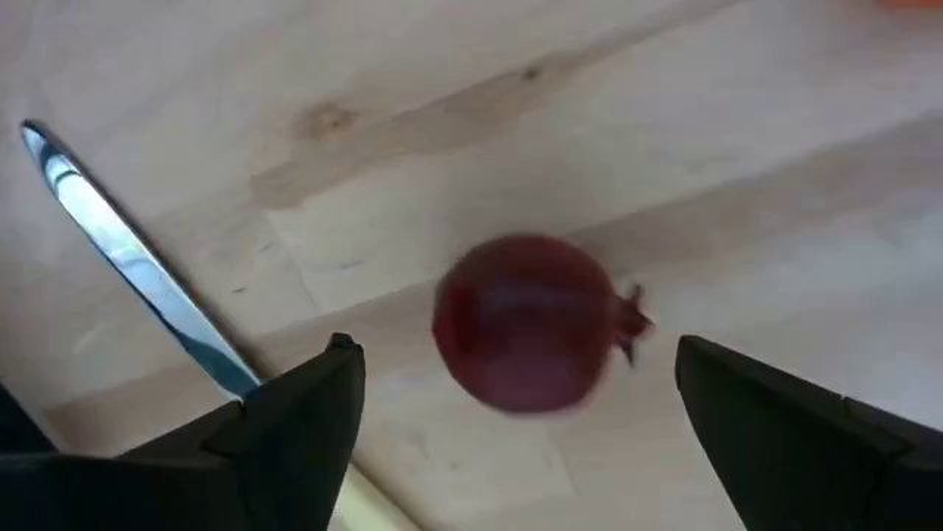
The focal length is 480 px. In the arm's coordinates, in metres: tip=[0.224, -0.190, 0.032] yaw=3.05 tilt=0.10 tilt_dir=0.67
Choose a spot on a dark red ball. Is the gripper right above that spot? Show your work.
Dark red ball: at (525, 342)
Spot straight below the gripper: (519, 337)
Offset right in the image ≈ 0.001 m
Offset up in the image ≈ -0.001 m
Image right, in the arm's axes = (cos(yaw), sin(yaw)) = (cos(3.05), sin(3.05)) = (-0.996, 0.091)
Image up, in the arm's axes = (-sin(yaw), cos(yaw)) = (-0.091, -0.996)
Move = offset right × image right + offset up × image up = 0.001 × (-0.996, 0.091) + (-0.001) × (-0.091, -0.996) = (-0.001, 0.001) m
Goal = tip + move = (0.224, -0.190) + (-0.001, 0.001) = (0.223, -0.189) m
Distance to move = √((-0.001)² + 0.001²) = 0.001 m
Lined up (within 0.02 m)? 0.001 < 0.02, so yes
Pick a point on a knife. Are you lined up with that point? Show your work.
Knife: at (133, 266)
Spot straight below the gripper: (519, 337)
Offset right in the image ≈ -0.130 m
Offset up in the image ≈ -0.001 m
Image right, in the arm's axes = (cos(yaw), sin(yaw)) = (cos(3.05), sin(3.05)) = (-0.996, 0.091)
Image up, in the arm's axes = (-sin(yaw), cos(yaw)) = (-0.091, -0.996)
Move = offset right × image right + offset up × image up = -0.130 × (-0.996, 0.091) + (-0.001) × (-0.091, -0.996) = (0.130, -0.011) m
Goal = tip + move = (0.224, -0.190) + (0.130, -0.011) = (0.354, -0.201) m
Distance to move = √(0.130² + (-0.011)²) = 0.130 m
Lined up (within 0.02 m)? 0.130 ≥ 0.02, so no
